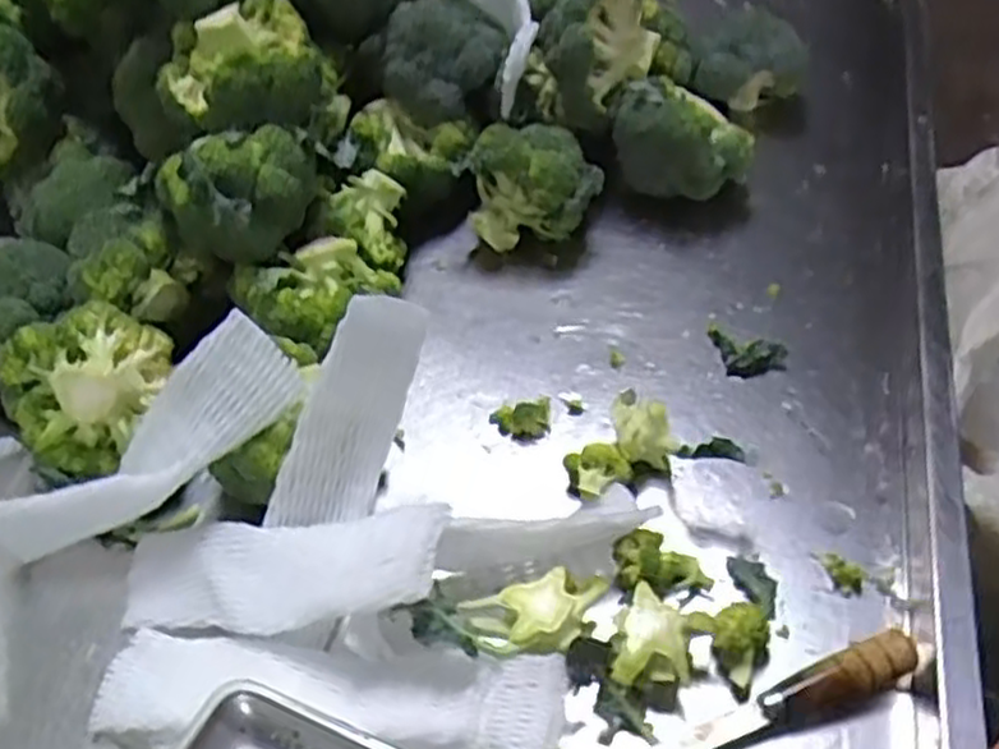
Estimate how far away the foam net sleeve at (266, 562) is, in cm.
55.1
